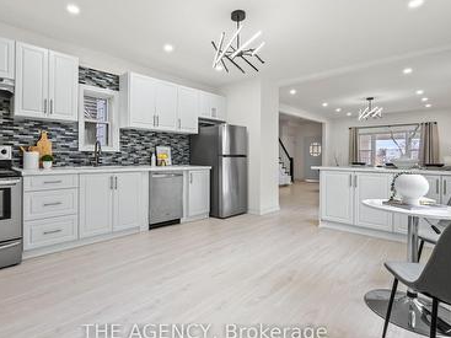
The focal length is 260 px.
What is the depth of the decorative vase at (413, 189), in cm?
201.8
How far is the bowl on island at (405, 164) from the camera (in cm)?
349.5
